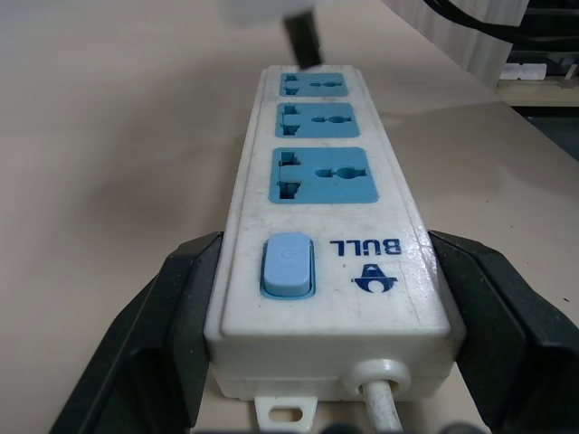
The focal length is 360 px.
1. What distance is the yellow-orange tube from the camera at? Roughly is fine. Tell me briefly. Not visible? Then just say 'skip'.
skip
2. What's the z-distance of the point at 386,210 from the camera? Roughly is fine. Tell me briefly.
Roughly 10 cm from the viewpoint.
3. Locate a blue switch and estimate the distance from the camera (centimeters). Not visible? Then just say 'skip'.
289,264, 8 cm
